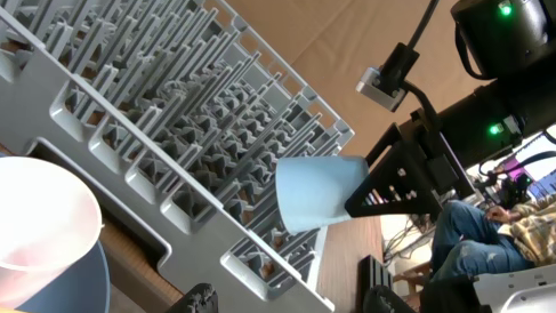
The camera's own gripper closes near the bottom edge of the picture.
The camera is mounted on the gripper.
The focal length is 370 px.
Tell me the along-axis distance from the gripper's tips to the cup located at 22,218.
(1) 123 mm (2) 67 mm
1
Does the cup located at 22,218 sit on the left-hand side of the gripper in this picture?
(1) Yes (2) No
1
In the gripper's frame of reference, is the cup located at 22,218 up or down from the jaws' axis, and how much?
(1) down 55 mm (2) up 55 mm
1
